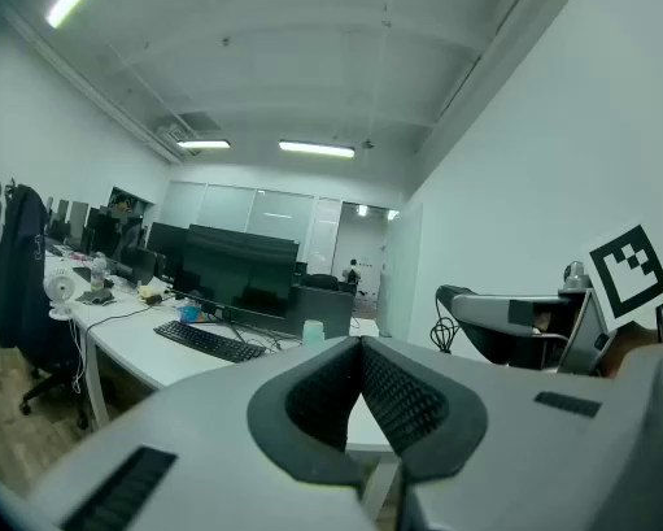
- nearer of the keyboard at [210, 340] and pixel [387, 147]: The keyboard at [210, 340].
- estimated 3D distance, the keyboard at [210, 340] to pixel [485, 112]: 2.596 m.
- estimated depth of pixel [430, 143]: 3.040 m.
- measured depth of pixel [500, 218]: 1.087 m.
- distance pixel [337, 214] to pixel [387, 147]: 1.948 m.
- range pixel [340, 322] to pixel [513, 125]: 1.835 m.
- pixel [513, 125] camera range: 0.845 m.
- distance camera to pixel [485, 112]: 1.140 m.
